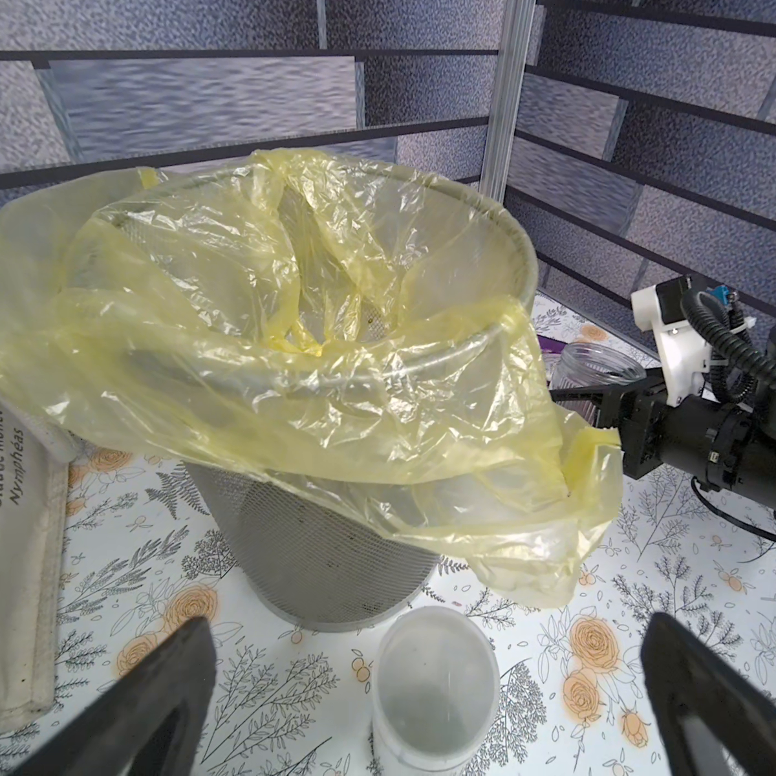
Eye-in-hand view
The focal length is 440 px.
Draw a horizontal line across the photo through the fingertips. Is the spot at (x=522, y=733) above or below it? below
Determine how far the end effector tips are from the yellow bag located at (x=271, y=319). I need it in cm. 23.7
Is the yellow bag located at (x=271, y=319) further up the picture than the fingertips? yes
